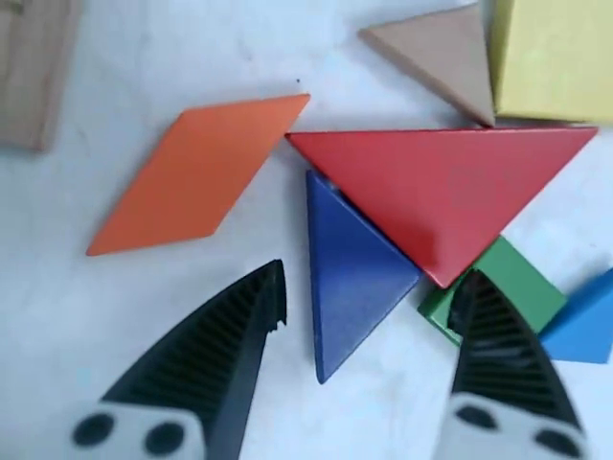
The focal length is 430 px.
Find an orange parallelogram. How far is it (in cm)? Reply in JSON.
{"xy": [195, 173], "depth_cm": 11.8}
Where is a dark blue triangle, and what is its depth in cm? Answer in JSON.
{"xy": [351, 267], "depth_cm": 13.0}
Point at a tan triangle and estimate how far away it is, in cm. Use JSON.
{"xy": [441, 53], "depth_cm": 11.9}
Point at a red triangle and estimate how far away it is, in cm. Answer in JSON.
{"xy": [451, 187], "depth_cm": 12.7}
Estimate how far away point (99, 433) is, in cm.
7.2
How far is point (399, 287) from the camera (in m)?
0.132
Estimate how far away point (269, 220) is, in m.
0.129
